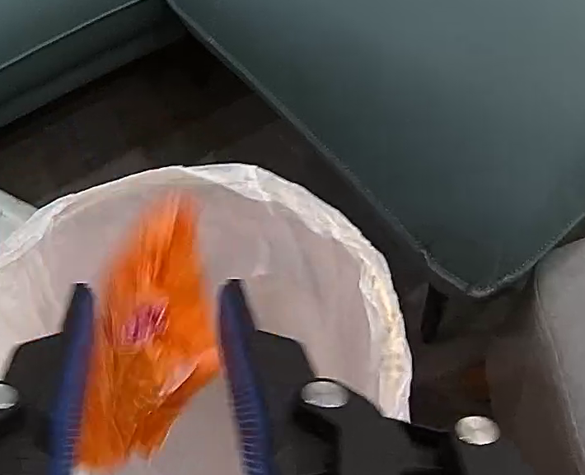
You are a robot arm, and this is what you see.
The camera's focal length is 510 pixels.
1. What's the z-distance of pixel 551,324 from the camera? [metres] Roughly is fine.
0.45
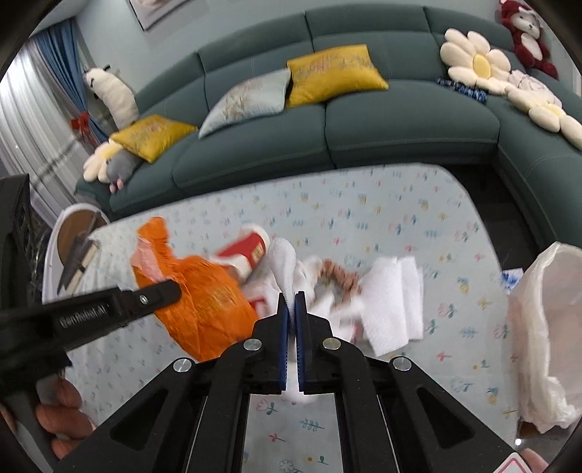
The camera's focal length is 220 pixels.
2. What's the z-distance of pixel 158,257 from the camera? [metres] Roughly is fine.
0.16
